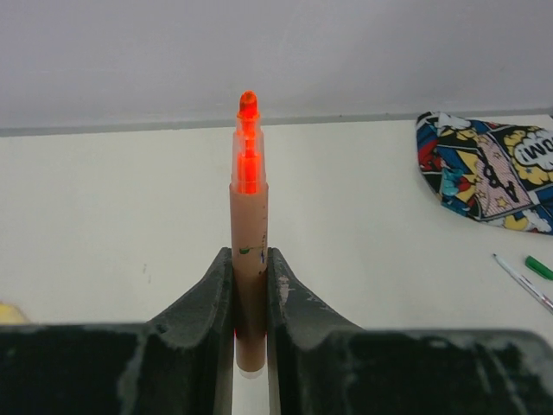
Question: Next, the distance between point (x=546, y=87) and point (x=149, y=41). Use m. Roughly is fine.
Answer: Roughly 0.74 m.

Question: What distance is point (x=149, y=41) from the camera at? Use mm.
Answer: It's roughly 497 mm from the lens.

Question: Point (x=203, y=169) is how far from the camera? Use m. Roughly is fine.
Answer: It's about 0.55 m away.

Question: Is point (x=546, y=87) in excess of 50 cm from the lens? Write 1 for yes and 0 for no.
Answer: 1

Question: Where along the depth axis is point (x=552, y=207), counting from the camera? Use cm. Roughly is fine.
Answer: It's 58 cm away.

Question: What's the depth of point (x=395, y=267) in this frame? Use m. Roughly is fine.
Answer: Approximately 0.51 m.

